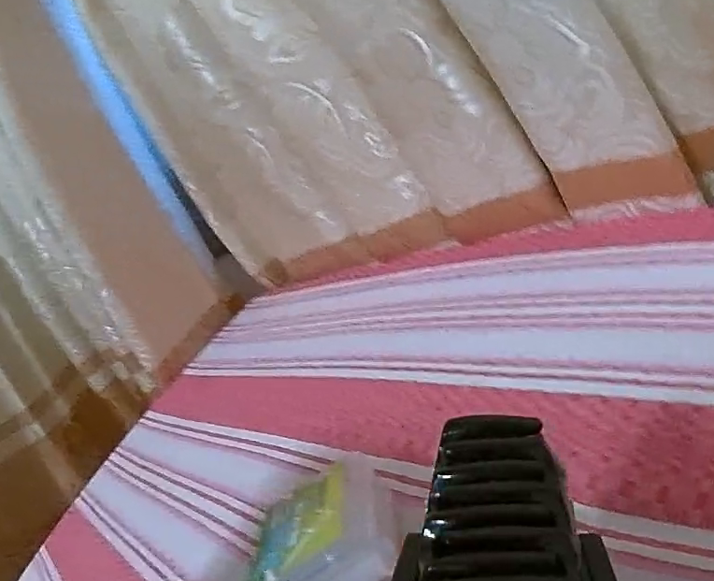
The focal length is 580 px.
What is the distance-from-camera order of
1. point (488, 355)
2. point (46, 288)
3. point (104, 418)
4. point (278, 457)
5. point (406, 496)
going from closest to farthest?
point (406, 496), point (488, 355), point (278, 457), point (46, 288), point (104, 418)

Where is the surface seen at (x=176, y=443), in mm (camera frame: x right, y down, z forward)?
(-151, 115, 441)

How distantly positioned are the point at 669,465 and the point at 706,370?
0.163 feet

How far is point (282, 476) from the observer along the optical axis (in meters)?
0.303

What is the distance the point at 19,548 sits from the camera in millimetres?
984

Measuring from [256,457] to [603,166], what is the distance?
0.277 metres

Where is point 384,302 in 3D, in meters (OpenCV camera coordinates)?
(0.020, 0.009, 0.427)

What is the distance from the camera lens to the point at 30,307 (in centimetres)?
101.4

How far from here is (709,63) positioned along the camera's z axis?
26.3cm

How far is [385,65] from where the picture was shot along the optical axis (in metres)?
0.364

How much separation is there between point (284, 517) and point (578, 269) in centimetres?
21.5

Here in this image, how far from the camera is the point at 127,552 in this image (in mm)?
341

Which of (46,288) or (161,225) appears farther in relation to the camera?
(46,288)

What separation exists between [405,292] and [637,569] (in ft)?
0.964

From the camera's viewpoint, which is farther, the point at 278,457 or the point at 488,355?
the point at 278,457

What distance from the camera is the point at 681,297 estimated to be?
9.43 inches

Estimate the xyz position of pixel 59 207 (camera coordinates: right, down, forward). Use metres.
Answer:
(-0.300, -0.094, 0.517)

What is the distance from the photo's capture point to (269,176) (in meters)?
0.514

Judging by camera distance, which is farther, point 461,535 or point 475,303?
point 475,303

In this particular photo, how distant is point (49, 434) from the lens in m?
1.026

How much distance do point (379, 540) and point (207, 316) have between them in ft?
1.667

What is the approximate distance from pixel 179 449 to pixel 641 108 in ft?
1.301

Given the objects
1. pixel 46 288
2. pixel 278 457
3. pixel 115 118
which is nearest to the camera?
pixel 278 457
